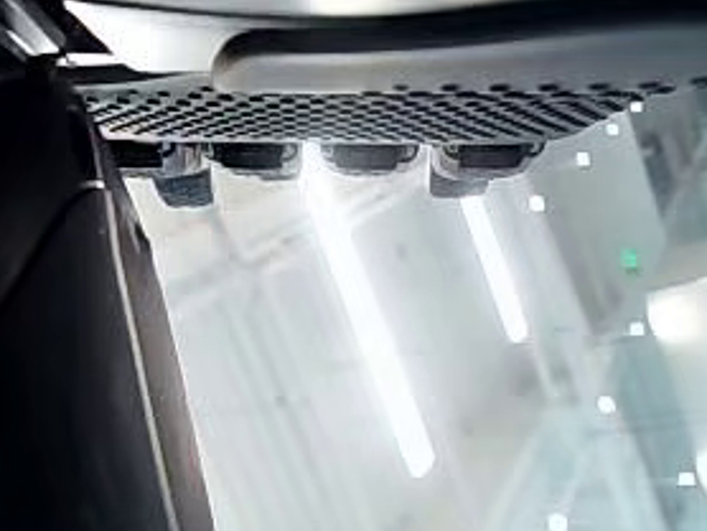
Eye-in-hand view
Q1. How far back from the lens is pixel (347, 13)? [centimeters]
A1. 5.4

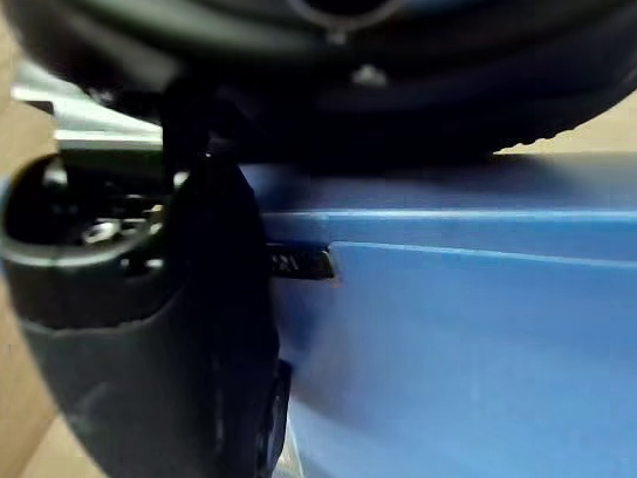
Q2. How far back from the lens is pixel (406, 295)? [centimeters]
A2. 6.8

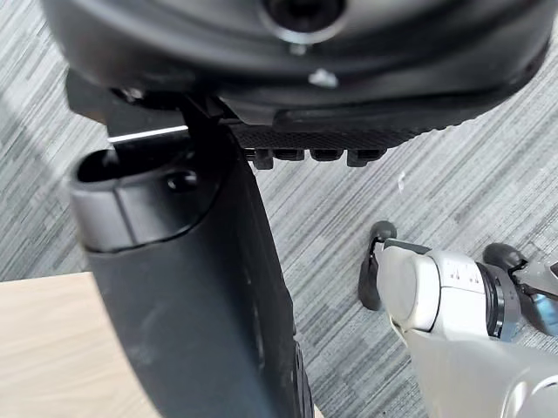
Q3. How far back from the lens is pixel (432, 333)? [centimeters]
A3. 28.2

